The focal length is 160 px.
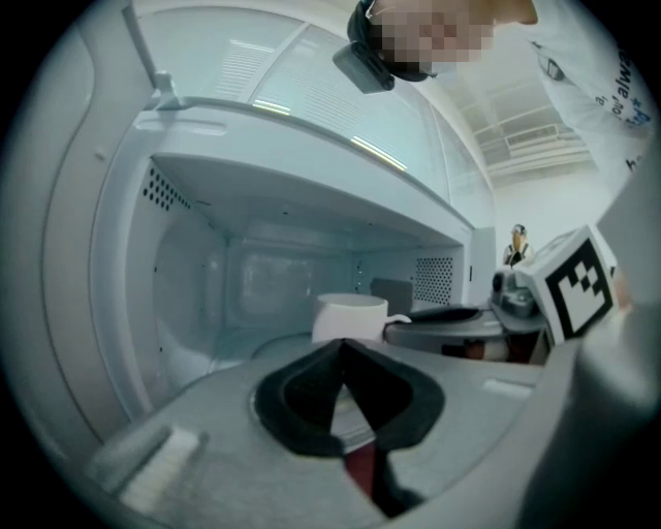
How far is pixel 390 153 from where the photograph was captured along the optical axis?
0.648 m

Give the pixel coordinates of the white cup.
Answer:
[349,313]

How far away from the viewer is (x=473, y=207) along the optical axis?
124.4 cm

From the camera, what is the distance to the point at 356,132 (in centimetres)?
55.8

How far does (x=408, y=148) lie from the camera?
0.720 metres

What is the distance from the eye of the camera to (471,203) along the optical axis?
1.217 metres

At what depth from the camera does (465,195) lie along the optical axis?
1.125m

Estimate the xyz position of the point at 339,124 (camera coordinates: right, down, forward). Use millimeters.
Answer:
(31, -577, 517)

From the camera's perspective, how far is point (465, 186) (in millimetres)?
1151

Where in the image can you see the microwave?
(196, 268)

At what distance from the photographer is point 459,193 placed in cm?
103.6
